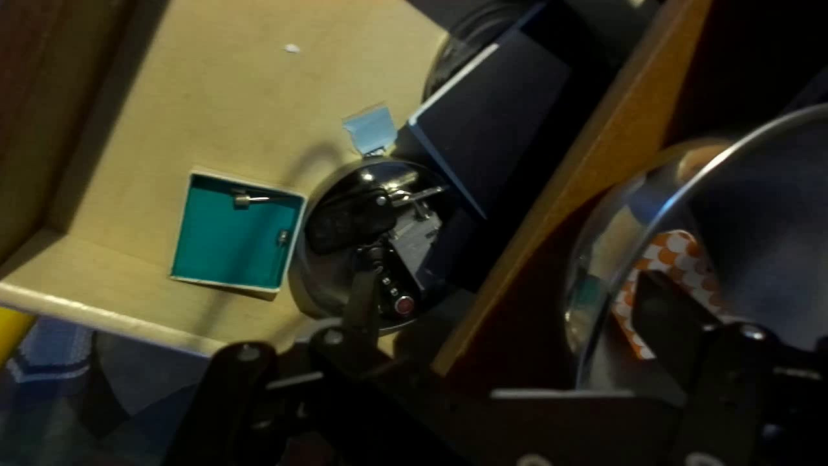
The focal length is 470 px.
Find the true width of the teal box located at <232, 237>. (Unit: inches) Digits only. 3
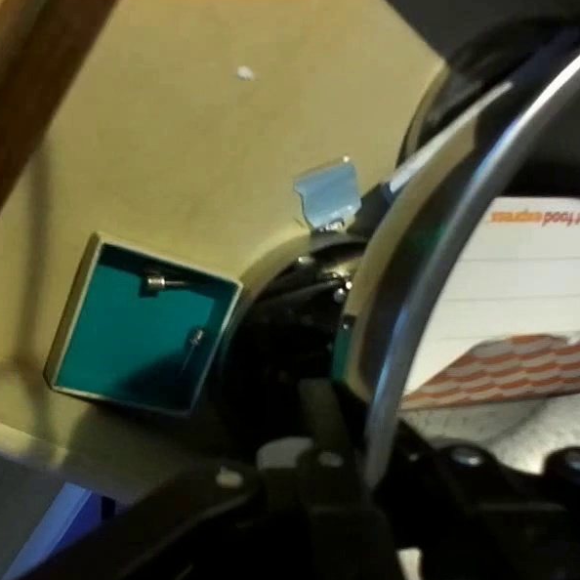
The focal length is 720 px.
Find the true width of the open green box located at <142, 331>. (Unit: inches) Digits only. 3
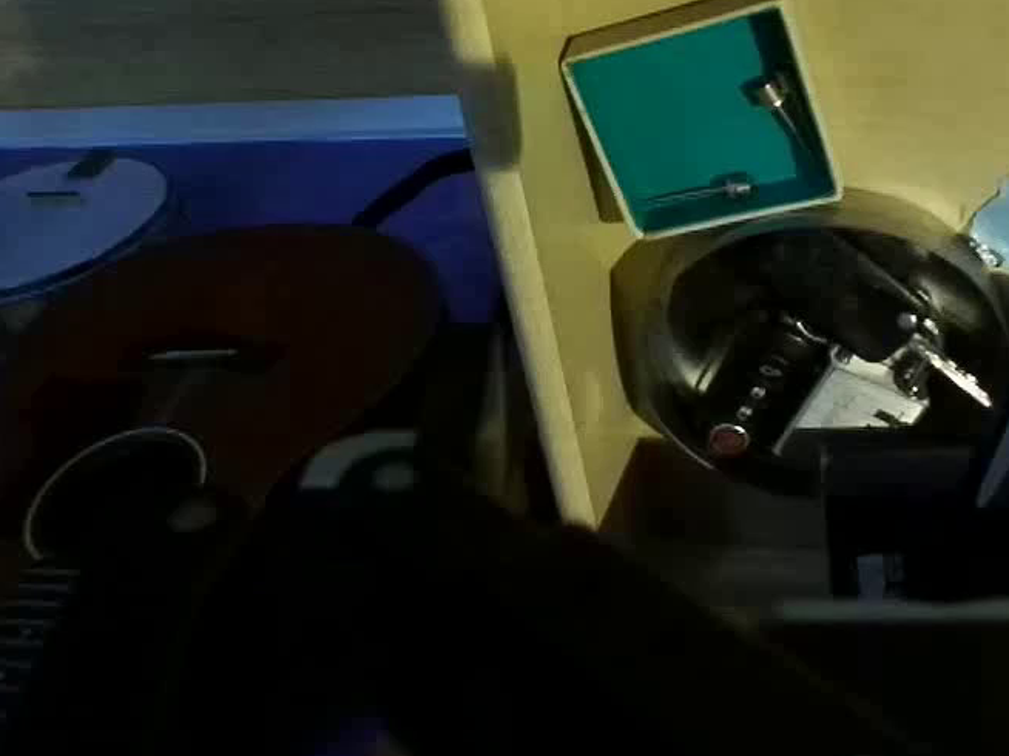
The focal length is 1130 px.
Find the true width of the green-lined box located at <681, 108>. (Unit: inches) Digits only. 3
